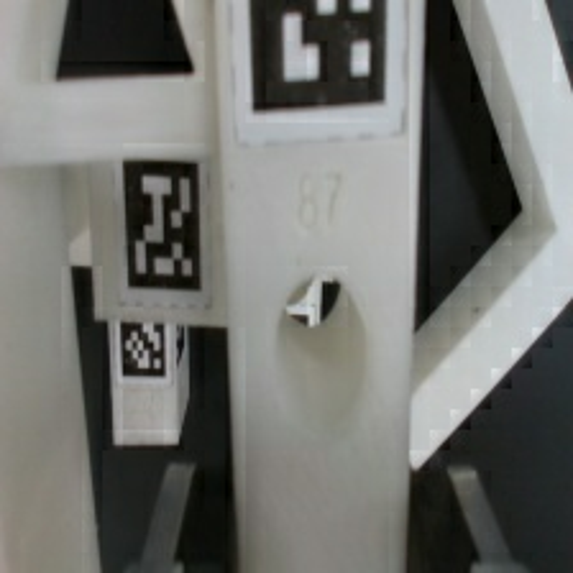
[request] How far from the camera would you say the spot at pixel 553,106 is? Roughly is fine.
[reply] About 7in.
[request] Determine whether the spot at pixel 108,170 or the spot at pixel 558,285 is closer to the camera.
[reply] The spot at pixel 108,170.
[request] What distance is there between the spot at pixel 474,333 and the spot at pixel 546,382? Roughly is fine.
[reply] About 3in.
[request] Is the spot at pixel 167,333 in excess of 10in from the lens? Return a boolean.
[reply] False
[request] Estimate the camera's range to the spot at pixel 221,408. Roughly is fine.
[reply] About 9in.
